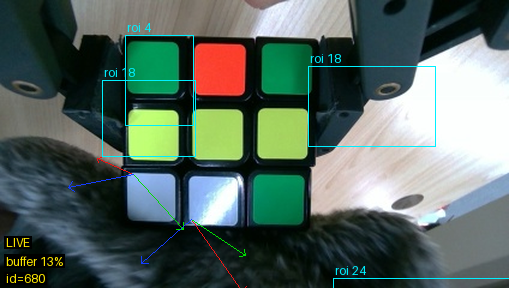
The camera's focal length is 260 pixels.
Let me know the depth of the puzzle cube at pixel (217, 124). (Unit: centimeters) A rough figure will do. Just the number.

8

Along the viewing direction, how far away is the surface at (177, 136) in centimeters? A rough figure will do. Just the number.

8

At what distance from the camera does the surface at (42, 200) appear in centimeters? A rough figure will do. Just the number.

9

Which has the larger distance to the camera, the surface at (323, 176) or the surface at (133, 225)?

surface at (323, 176)

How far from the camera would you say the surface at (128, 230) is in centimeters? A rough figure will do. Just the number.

8

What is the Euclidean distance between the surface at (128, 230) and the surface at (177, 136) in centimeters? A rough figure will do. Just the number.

3

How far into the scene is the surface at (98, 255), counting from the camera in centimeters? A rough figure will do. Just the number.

8

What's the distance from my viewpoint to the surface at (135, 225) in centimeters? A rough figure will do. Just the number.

8

